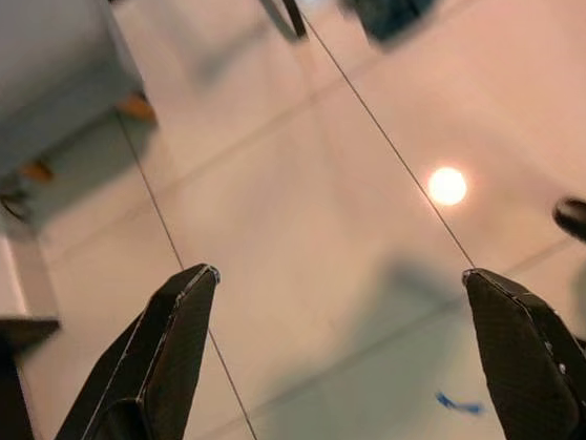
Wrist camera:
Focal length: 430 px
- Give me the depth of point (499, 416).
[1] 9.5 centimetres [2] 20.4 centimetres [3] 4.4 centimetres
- 1
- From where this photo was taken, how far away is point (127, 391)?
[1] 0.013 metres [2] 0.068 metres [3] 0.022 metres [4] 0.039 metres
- 2
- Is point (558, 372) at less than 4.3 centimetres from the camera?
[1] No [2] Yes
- 1
